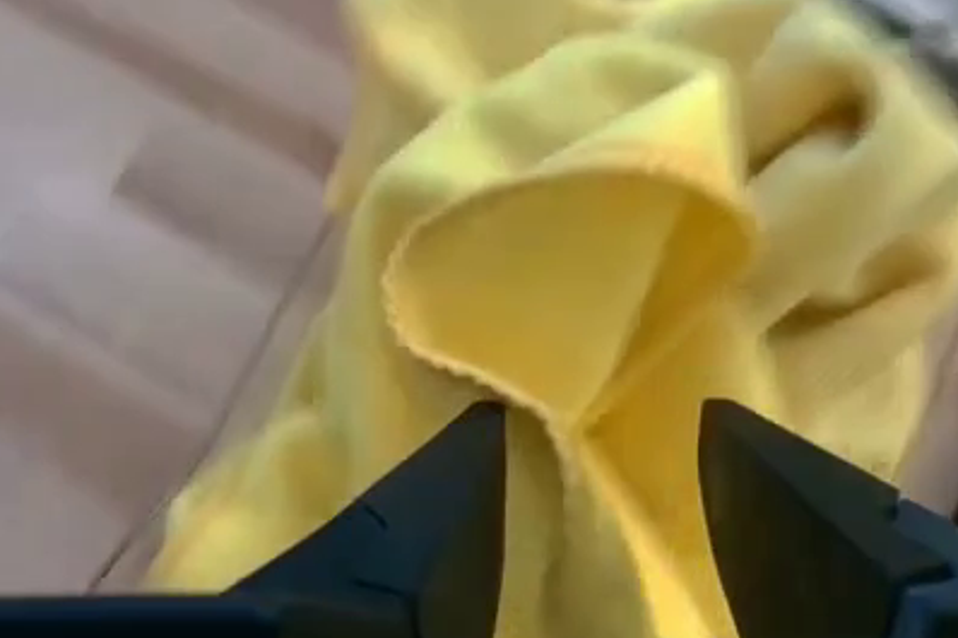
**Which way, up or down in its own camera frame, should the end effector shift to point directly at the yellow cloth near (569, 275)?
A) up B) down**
A) up

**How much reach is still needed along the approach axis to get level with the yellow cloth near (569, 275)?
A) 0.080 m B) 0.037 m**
B) 0.037 m

